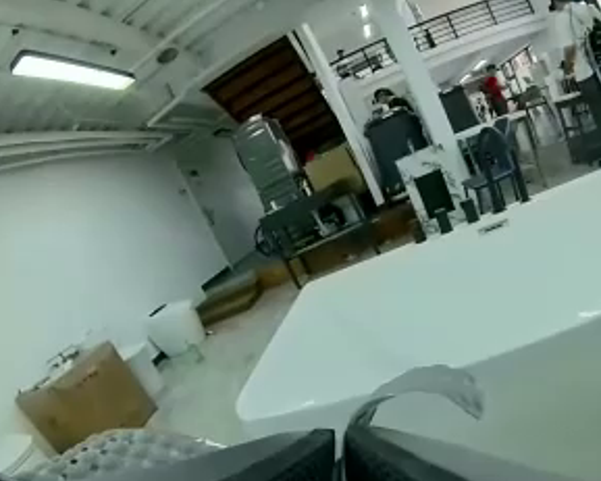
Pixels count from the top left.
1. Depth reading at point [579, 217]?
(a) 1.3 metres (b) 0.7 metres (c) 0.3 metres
(b)
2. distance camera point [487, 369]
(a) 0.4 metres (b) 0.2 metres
(a)
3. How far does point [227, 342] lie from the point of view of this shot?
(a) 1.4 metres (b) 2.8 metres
(b)
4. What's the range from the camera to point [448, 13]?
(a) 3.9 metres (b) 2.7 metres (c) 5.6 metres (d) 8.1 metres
(c)
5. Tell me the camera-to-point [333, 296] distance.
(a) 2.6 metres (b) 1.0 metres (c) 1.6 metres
(b)
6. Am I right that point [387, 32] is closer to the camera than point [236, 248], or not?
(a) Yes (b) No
(a)
